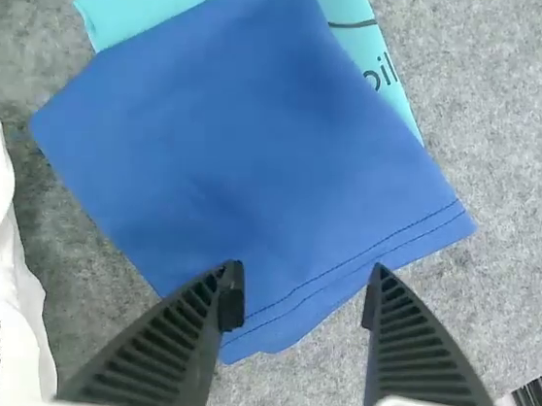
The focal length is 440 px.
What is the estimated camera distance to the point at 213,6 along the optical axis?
212 mm

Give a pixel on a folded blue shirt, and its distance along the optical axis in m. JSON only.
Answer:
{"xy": [249, 155], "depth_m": 0.207}

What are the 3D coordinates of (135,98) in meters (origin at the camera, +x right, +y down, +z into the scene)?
(-0.061, -0.047, 0.198)

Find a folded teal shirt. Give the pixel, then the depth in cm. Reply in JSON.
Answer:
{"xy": [389, 67], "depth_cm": 25.3}

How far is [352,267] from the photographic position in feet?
0.704

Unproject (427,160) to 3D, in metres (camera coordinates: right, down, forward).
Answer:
(0.078, -0.021, 0.217)

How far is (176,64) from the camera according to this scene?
0.203 m

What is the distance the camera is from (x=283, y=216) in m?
0.210

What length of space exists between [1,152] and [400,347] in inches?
7.59

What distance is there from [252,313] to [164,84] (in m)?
0.116

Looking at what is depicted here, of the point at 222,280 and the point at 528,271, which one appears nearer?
the point at 222,280

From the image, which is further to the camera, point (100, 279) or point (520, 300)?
point (520, 300)

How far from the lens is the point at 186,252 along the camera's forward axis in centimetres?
20.8

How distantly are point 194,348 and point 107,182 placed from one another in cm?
12.3

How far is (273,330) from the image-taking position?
0.219 meters

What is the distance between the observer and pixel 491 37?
0.291 meters

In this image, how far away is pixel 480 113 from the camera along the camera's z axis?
0.953ft

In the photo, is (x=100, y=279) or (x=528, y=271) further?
(x=528, y=271)

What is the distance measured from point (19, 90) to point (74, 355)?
14.0cm
